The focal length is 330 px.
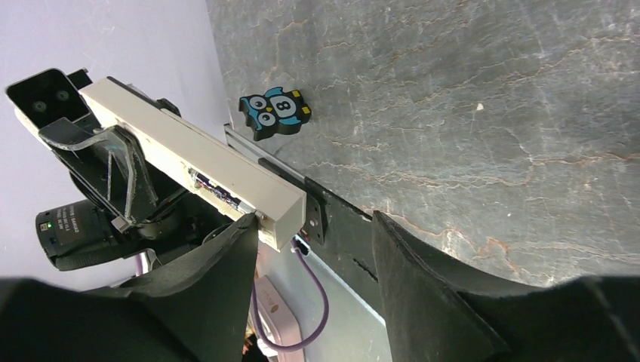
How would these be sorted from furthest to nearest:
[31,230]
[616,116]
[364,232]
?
[31,230]
[364,232]
[616,116]

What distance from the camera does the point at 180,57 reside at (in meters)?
0.613

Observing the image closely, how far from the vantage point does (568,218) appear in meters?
0.166

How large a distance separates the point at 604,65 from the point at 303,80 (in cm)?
26.9

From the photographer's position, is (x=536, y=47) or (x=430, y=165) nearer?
(x=536, y=47)

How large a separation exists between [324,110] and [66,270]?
289mm

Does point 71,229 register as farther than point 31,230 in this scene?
No

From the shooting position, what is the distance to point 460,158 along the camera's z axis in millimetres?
213

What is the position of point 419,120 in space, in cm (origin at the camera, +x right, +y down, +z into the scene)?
(7.2, -4.4, 23.2)

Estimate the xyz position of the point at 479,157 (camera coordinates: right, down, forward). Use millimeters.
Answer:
(99, -15, 199)

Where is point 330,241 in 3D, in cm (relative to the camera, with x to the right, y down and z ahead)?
(1.6, 7.6, 41.3)

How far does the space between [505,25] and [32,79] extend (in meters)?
0.328

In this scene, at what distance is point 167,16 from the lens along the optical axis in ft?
1.899

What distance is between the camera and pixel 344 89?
29.8cm

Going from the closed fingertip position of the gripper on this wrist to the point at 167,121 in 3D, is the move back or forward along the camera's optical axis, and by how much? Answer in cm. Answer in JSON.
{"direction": "forward", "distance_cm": 2.6}

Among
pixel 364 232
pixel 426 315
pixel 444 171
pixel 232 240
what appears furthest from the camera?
pixel 364 232

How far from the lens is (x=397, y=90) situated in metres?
0.241

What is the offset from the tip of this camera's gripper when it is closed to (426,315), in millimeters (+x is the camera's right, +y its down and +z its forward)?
(26, 14, -74)

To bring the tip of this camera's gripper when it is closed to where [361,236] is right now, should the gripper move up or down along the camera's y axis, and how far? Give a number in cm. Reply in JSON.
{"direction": "down", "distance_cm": 4.1}

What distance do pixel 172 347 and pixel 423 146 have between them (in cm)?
21.1

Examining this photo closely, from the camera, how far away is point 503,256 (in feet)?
0.677

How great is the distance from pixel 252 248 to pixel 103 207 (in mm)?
237

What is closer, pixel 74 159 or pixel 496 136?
pixel 496 136

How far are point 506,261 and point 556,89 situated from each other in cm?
10.8

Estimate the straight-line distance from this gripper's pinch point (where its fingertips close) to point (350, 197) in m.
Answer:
0.202

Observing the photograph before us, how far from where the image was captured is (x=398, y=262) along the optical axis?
100 millimetres

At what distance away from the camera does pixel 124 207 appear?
0.228 m
